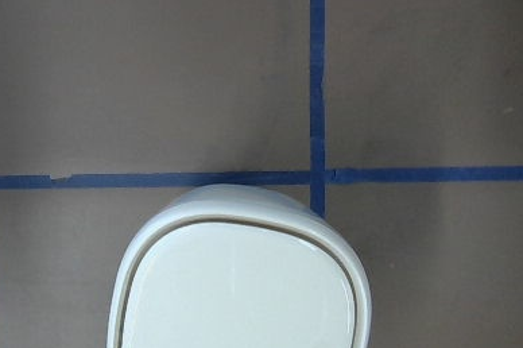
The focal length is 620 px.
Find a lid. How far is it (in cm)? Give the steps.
Position in the image: (241, 298)
Edge pixels: (112, 305), (367, 333)
Size in pixels = sqrt((367 - 112)^2 + (333 - 305)^2) = 257 px
Real size ≈ 12.8 cm
Depth = focal length * real size / size in pixels = 620 * 12.8 / 257 = 30.9 cm
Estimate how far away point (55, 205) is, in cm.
45.2
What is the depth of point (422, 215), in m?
0.433
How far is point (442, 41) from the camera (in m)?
0.413
